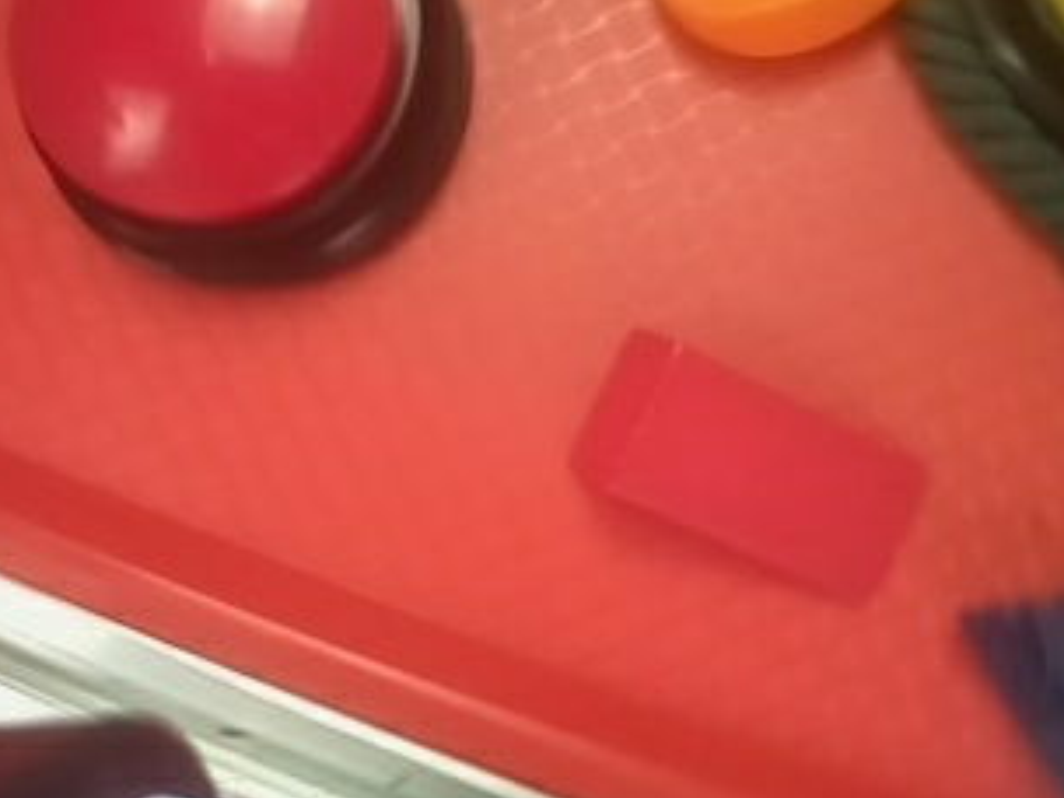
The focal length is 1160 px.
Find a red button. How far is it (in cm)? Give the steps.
Location: (204, 40)
Opposite edges: (12, 33), (404, 33)
Apparent size = 404 - 12 = 392 px
Real size ≈ 7.0 cm
Depth = focal length × real size / apparent size = 1160 × 7.0 / 392 = 20.7 cm
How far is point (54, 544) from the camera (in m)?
0.216
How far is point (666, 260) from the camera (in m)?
0.228
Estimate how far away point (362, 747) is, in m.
0.219
